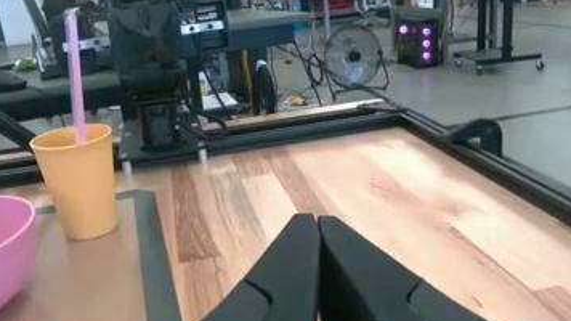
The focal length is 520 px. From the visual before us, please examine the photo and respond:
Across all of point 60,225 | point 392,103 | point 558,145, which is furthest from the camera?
point 558,145

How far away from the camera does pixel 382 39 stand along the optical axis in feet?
17.566

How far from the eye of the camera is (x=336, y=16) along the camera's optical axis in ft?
17.027

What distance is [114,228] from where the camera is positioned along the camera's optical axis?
0.546 metres

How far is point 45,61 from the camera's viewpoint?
1.122 meters

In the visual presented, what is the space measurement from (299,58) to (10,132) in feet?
12.664

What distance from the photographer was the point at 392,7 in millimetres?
5108

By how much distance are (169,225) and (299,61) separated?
4078 millimetres

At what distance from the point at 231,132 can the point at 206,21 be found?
22.6 cm

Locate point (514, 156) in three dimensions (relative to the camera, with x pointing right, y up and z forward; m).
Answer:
(1.260, 0.023, 2.907)

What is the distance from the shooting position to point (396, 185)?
59.5 cm

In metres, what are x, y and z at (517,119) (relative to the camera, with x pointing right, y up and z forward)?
(1.527, 0.272, 3.468)

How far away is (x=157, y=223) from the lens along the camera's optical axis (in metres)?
0.551

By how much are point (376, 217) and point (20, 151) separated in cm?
56.3

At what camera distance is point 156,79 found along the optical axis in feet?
2.296

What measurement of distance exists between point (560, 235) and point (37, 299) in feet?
1.499

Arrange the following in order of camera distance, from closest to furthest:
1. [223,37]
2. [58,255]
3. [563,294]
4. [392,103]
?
1. [563,294]
2. [58,255]
3. [223,37]
4. [392,103]

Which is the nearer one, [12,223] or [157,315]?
[157,315]

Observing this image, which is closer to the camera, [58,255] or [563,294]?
[563,294]

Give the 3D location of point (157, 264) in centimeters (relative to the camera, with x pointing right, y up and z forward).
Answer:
(-11.7, -9.5, 47.4)

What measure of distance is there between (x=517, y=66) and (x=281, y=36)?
416.2 cm

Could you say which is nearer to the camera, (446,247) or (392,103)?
(446,247)

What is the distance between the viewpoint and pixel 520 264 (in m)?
0.428
